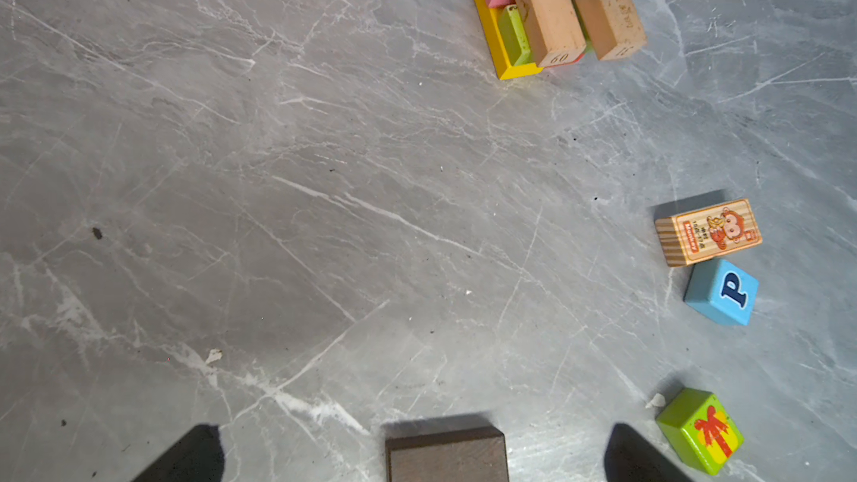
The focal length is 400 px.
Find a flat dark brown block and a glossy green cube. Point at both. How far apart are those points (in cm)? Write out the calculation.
Flat dark brown block: pixel (447, 472), depth ≈ 19.5 cm
Glossy green cube: pixel (700, 430), depth ≈ 21.6 cm
Offset in the image plane ≈ 13.9 cm
Depth offset = 21.6 - 19.5 = 2.1 cm
Total distance = √(offset in the image plane² + depth offset²) = √(13.9² + 2.1²) = 14.1 cm
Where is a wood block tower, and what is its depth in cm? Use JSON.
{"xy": [531, 5], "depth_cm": 22.4}
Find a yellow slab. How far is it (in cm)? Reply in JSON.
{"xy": [494, 49], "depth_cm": 25.8}
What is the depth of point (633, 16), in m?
0.219
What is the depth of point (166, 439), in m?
0.190
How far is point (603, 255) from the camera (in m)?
0.248
